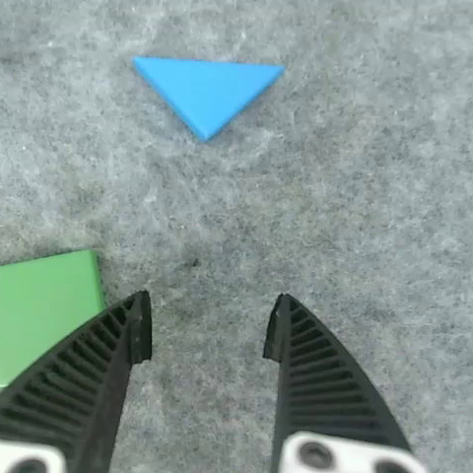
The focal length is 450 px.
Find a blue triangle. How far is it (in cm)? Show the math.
Position in the image: (207, 89)
Endpoints: (203, 140), (208, 61)
Span in pixels = sqrt((208 - 203)^2 + (140 - 61)^2) = 79 px
True span ≈ 2.5 cm
Distance = focal length * true span / span in pixels = 450 * 2.5 / 79 = 14.2 cm
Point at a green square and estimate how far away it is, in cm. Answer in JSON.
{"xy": [38, 310], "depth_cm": 13.3}
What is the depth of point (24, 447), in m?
0.073
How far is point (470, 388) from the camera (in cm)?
15.2
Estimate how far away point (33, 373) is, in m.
0.092
